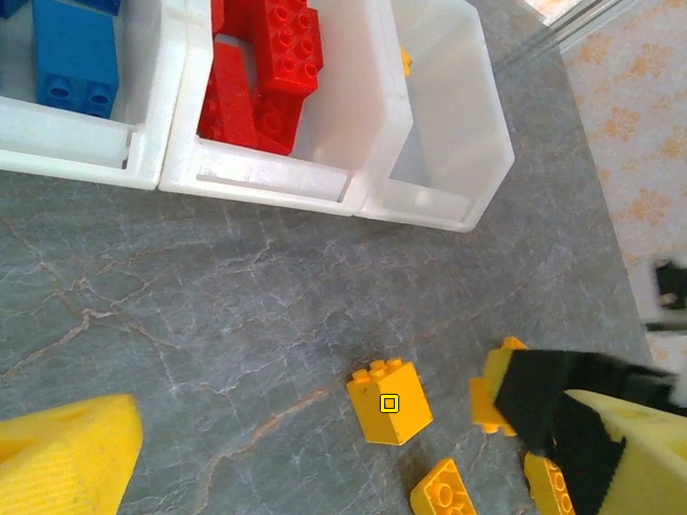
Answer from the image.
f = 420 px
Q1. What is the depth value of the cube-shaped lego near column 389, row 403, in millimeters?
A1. 243

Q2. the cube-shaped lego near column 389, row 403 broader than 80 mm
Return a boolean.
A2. False

